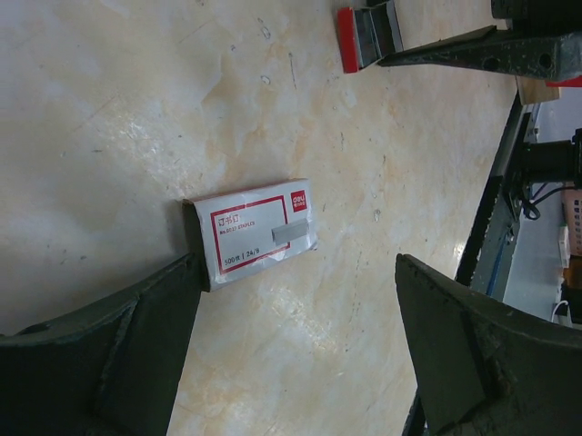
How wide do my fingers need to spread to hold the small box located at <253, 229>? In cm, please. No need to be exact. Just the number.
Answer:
4
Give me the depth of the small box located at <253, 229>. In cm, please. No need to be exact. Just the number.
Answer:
16
